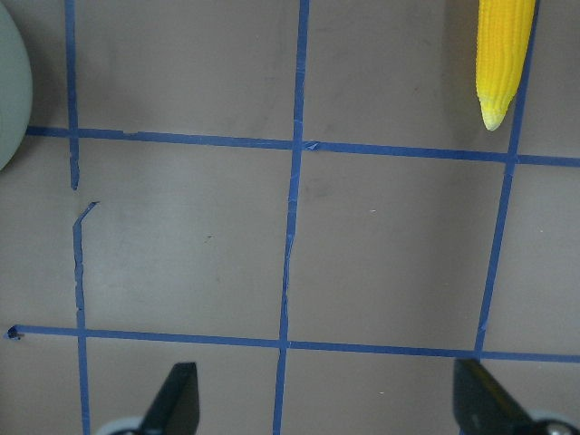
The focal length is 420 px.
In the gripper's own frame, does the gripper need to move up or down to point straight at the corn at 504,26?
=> up
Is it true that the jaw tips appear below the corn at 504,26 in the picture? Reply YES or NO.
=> YES
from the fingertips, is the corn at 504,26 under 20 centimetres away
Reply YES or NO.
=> NO
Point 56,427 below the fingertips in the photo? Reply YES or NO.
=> YES
